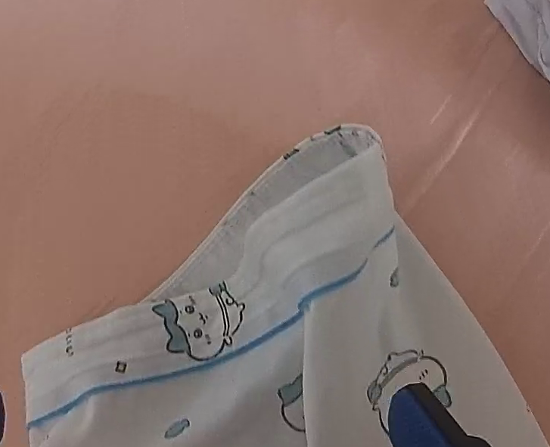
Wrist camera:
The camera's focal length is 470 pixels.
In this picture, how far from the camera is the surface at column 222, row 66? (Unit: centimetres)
23.9 centimetres
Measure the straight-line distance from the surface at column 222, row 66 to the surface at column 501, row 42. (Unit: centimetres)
16.1 centimetres
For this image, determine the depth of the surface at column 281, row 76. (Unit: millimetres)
233 millimetres
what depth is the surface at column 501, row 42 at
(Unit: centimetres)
23.3 centimetres
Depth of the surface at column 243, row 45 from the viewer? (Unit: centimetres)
24.3 centimetres
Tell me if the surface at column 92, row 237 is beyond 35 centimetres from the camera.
No
